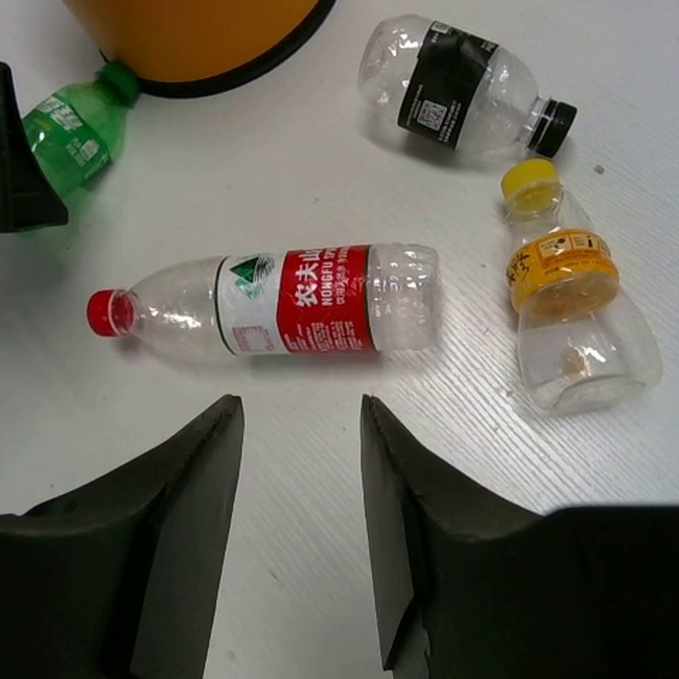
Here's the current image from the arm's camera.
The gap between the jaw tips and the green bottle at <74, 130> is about 370 mm.
